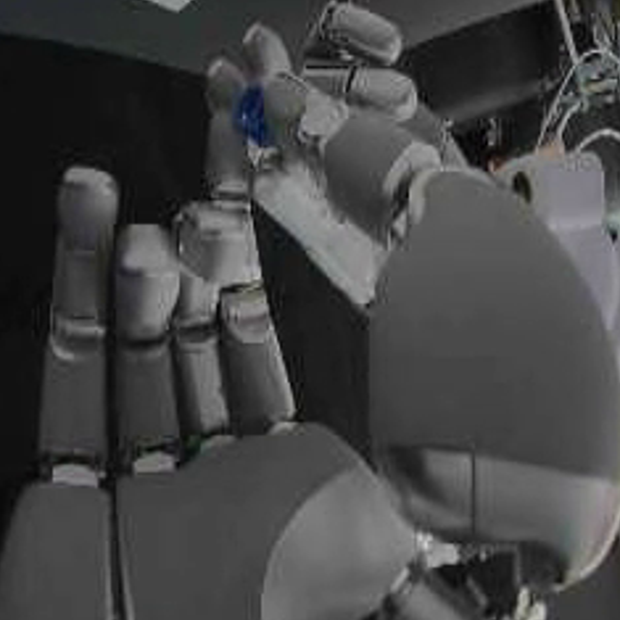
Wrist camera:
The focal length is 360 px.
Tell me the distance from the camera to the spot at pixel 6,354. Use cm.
43.4cm
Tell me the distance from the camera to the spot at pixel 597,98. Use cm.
95.9cm
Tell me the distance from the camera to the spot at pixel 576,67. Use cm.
89.0cm
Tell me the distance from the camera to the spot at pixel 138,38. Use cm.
33.1cm
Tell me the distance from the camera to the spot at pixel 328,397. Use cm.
150.6cm
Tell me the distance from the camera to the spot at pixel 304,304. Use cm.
137.4cm
